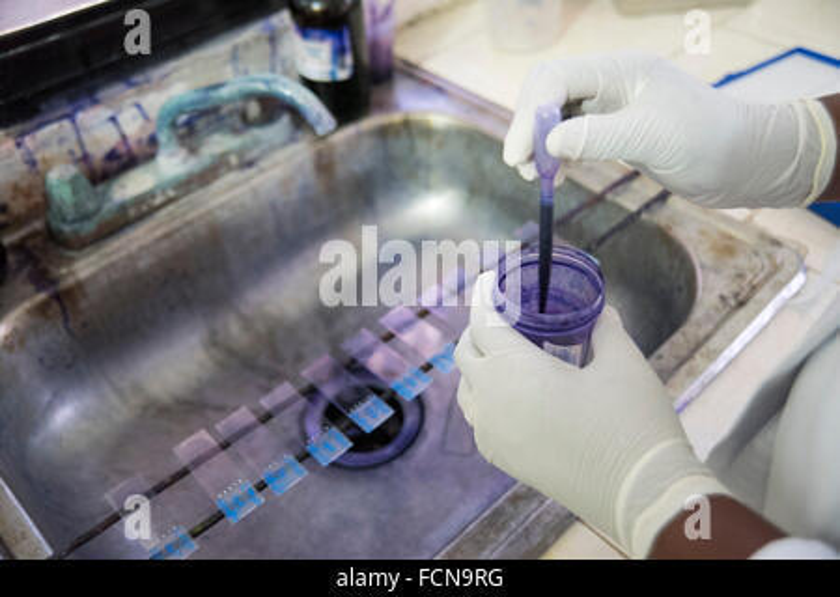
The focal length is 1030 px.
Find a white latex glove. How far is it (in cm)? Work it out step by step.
Pixel: (579, 426)
Edge pixels: (467, 333), (680, 508)
Size in the image = sqrt((680 - 467)^2 + (508 - 333)^2) = 276 px
Physical size ≈ 16.4 cm
Depth = focal length * physical size / size in the image = 1030 * 16.4 / 276 = 61.2 cm
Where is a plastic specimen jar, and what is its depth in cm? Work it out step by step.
Pixel: (559, 305)
Edge pixels: (510, 256), (590, 355)
Size in the image = sqrt((590 - 510)^2 + (355 - 256)^2) = 127 px
Physical size ≈ 7.9 cm
Depth = focal length * physical size / size in the image = 1030 * 7.9 / 127 = 64.1 cm
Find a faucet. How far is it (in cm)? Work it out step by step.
Pixel: (172, 161)
Edge pixels: (49, 228), (307, 90)
Size in the image = sqrt((307 - 49)^2 + (228 - 90)^2) = 293 px
Physical size ≈ 24.4 cm
Depth = focal length * physical size / size in the image = 1030 * 24.4 / 293 = 85.8 cm
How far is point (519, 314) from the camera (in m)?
0.626
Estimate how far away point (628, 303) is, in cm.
86.9
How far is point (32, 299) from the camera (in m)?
0.789
